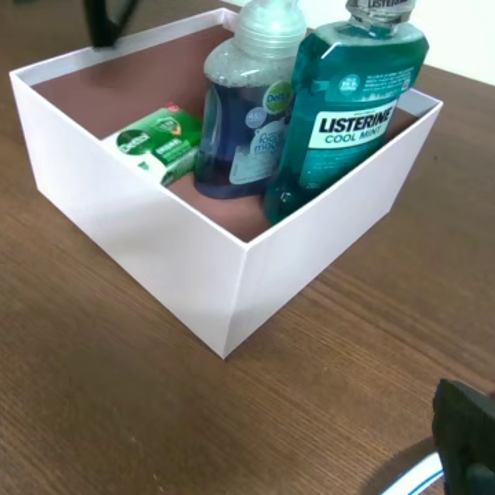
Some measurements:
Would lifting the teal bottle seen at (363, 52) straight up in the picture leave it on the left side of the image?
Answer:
no
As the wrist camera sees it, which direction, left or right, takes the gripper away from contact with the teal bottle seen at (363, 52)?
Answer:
left
